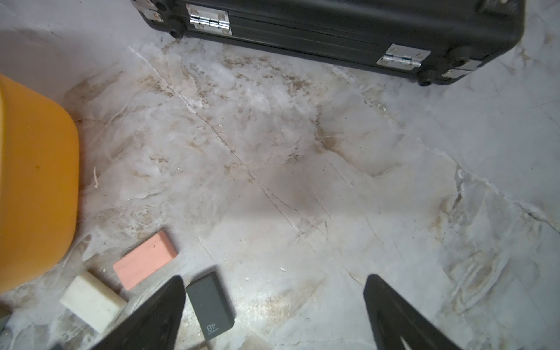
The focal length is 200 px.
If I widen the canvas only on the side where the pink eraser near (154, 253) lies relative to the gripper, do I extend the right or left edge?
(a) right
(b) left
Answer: b
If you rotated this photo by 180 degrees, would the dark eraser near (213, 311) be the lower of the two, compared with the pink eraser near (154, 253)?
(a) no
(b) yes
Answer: a
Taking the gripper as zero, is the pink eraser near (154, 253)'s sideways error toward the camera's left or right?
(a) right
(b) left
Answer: b
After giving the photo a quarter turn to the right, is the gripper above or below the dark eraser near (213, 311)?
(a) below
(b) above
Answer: a
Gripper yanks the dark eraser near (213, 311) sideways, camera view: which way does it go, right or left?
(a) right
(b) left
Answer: a
